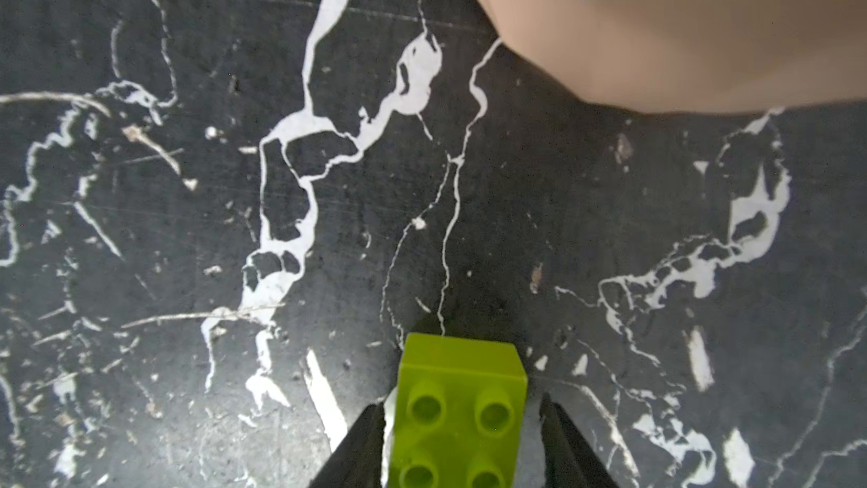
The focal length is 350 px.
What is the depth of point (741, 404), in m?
0.114
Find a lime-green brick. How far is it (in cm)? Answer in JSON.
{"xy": [463, 381], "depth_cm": 8.5}
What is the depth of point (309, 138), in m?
0.100
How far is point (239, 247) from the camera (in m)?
0.102
